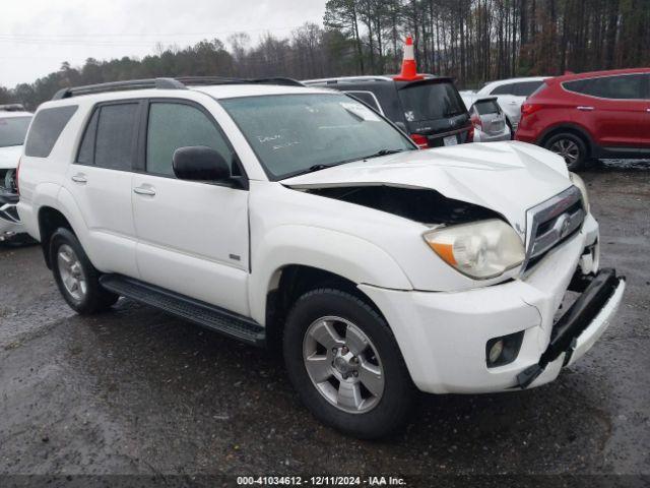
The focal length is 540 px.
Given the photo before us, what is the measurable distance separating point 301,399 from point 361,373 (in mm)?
593

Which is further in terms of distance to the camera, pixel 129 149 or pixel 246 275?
pixel 129 149

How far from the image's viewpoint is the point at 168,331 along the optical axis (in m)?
4.43

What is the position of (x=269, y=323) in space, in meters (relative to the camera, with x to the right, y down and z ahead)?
(-0.32, 0.46, 3.08)

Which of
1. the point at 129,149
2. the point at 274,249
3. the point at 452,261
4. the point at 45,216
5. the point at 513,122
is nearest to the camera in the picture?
the point at 452,261

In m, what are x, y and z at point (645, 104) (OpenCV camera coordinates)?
(5.24, -2.28, 8.82)

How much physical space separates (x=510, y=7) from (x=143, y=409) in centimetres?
4135

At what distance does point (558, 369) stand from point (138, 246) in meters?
2.79

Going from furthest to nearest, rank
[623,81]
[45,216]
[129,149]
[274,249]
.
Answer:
[623,81] → [45,216] → [129,149] → [274,249]

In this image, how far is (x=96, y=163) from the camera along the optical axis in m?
4.18

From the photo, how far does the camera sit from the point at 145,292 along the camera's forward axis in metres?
3.92

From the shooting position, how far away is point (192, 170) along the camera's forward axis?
9.64 feet

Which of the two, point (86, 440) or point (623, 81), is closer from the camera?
point (86, 440)

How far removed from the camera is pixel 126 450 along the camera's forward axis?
2.92 meters

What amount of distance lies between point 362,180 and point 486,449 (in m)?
1.50

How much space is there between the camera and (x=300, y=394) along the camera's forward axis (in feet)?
10.1

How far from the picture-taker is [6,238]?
7.53 m

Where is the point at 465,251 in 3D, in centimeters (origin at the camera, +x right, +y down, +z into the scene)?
(62, 3, 238)

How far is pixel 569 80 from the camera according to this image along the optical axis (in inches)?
377

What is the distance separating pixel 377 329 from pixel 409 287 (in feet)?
0.97

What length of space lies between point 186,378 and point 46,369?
1154 millimetres

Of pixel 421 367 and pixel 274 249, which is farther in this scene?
pixel 274 249

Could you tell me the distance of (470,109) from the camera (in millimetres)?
9781
